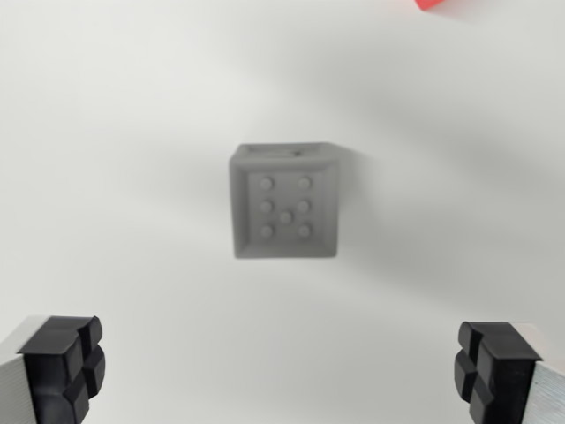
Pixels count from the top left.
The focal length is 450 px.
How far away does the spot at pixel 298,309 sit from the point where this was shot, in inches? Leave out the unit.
12
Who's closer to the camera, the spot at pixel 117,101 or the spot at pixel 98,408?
spot at pixel 117,101
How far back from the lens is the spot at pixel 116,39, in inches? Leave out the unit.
10
